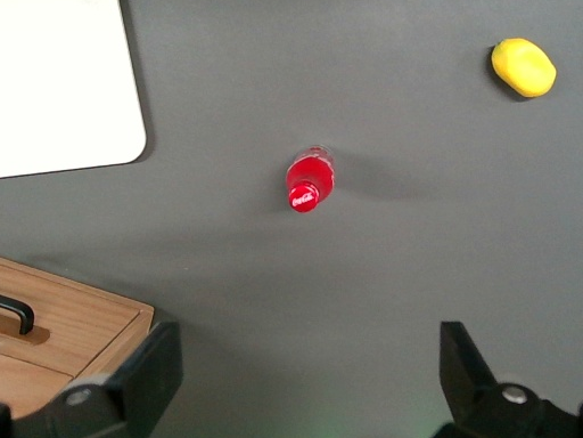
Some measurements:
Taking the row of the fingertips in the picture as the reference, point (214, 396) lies below it.
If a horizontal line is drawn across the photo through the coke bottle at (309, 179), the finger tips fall below it.
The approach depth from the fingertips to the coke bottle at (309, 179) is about 0.308 meters.
